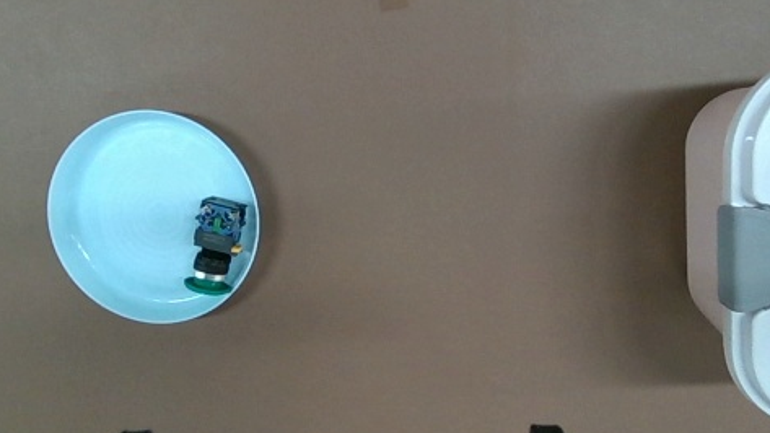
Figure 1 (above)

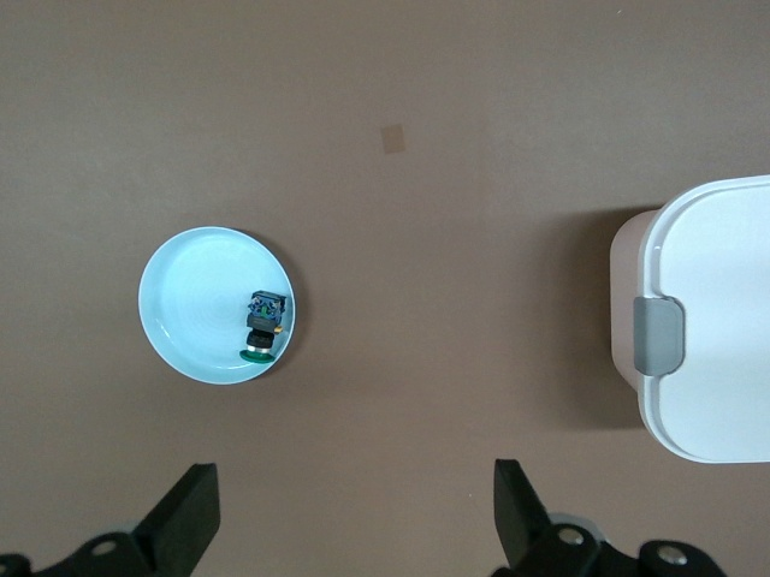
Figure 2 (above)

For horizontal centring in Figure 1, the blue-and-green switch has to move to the right.
